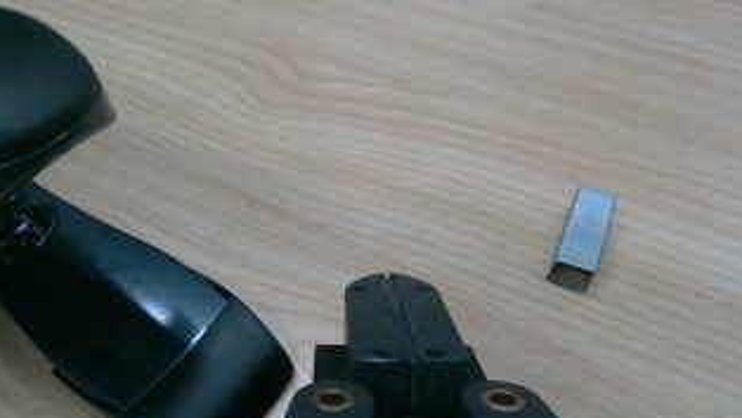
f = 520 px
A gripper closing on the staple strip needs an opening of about 1.3 cm.
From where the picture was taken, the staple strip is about 16.3 cm away.
